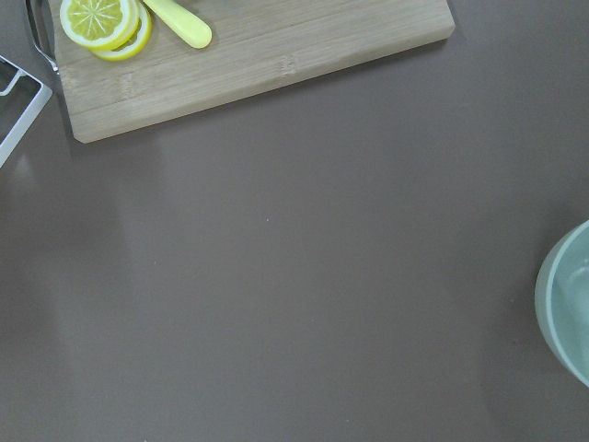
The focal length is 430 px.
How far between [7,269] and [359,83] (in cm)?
33.5

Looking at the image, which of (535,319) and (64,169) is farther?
(64,169)

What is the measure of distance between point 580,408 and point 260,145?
331 mm

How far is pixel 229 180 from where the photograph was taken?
361 millimetres

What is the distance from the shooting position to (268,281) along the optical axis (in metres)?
0.351

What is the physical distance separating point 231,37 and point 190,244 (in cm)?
17.7

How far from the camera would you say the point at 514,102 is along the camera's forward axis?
1.187 ft

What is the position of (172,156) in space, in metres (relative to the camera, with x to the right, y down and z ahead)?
(-0.104, -0.057, 0.364)

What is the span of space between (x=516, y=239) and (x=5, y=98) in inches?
17.73

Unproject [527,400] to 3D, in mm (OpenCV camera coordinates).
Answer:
(183, 139, 336)

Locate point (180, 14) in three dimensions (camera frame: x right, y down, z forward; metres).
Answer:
(-0.094, -0.172, 0.352)

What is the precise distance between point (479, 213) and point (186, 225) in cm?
24.2

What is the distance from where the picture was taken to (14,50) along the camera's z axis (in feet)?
1.240

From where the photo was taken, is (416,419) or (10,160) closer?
(416,419)

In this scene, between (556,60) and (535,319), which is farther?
(556,60)

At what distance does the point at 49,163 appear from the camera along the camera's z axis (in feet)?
1.202

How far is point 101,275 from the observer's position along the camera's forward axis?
354 mm

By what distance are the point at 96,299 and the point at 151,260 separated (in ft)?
0.181

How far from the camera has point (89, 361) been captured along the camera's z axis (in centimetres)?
34.7

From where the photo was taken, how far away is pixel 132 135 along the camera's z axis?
0.367m

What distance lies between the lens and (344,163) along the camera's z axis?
360mm
